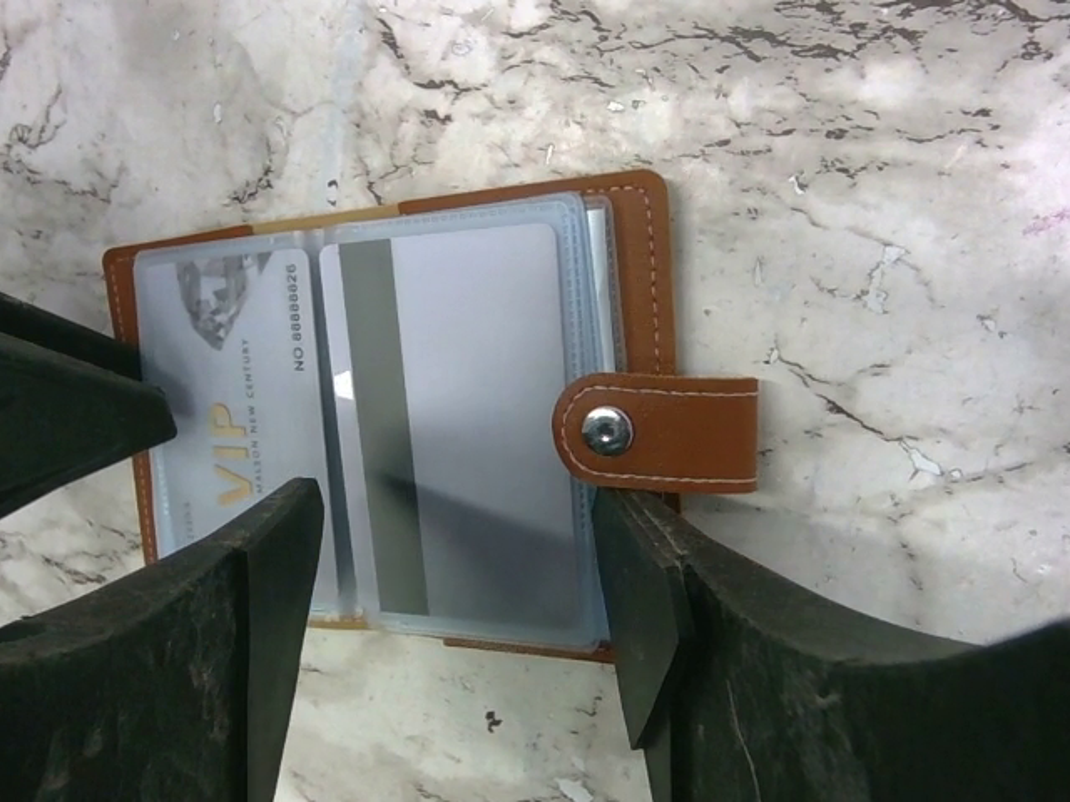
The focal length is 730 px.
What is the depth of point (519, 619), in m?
0.159
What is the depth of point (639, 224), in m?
0.140
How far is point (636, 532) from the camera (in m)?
0.116
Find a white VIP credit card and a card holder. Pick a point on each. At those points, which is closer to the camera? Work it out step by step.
White VIP credit card: pixel (224, 291), depth ≈ 17.8 cm
Card holder: pixel (692, 416), depth ≈ 13.2 cm
Depths: 13.2 < 17.8
Answer: card holder
